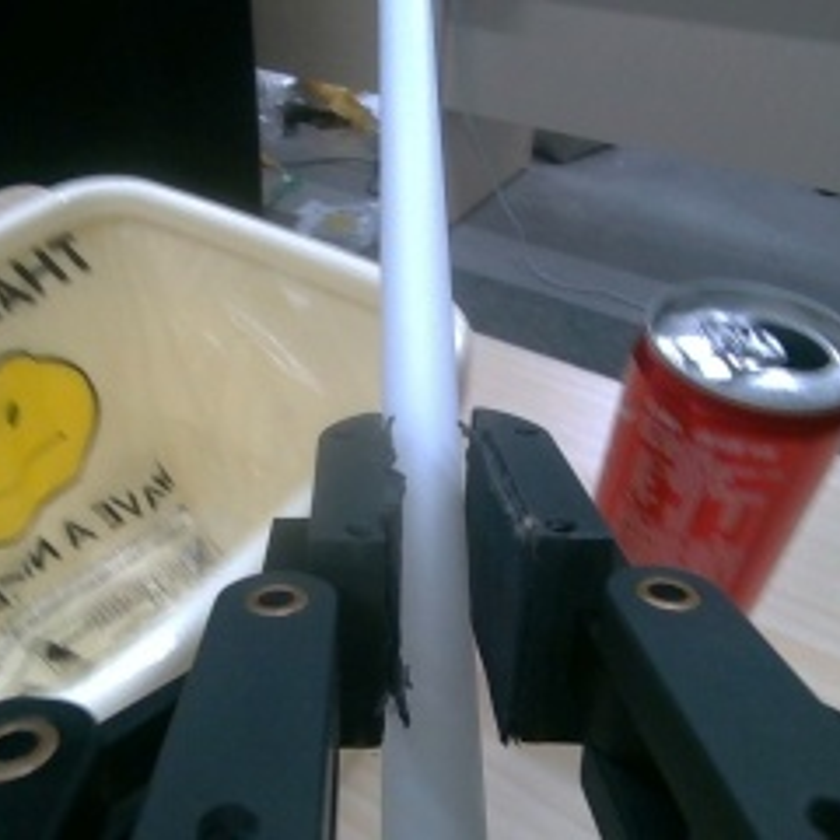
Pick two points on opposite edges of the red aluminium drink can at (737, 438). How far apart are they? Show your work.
Real span ~ 5.4 cm
Opposite edges: (624, 382), (824, 482)
Span in pixels = sqrt((824 - 624)**2 + (482 - 382)**2) = 224 px
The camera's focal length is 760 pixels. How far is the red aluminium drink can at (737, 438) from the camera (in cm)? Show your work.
Distance = focal length * real span / span in pixels = 760 * 5.4 / 224 = 18.3 cm
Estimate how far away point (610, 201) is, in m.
1.977
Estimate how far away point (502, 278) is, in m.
1.695
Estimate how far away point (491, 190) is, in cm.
199.4
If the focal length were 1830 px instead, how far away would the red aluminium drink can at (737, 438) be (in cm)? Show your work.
Distance = focal length * real span / span in pixels = 1830 * 5.4 / 224 = 44.1 cm
